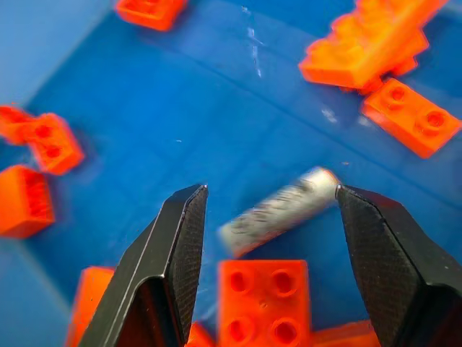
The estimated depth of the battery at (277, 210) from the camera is 11.3 centimeters.
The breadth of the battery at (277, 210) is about 1.5 centimeters.
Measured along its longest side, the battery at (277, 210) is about 5.3 centimeters.
